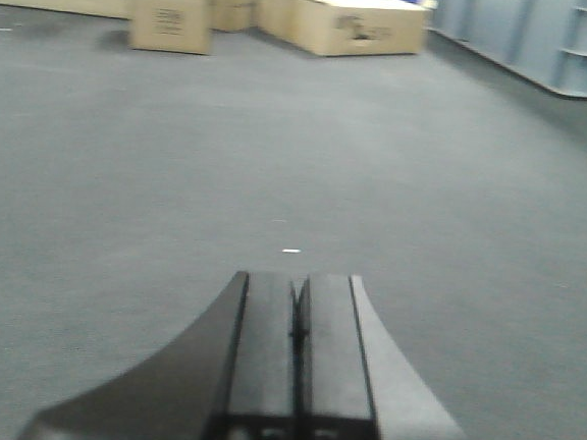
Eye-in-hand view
(1) Could you work out the distance between point column 69, row 384 and the spot at column 431, row 213? A rough figure will do. Write numbers in words.
Solution: Thirty-two centimetres.
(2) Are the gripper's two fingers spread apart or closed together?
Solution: They look closed, or very nearly so, with just a thin dark line between them.
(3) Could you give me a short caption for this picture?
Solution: A gripper looks out over a mostly empty grey surface with cardboard boxes at the far side.
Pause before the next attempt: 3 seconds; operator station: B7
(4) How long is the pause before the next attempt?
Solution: 3 seconds
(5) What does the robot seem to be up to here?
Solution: It might be lining up to pick up a tiny pale item, though the photo alone doesn't make the task certain.
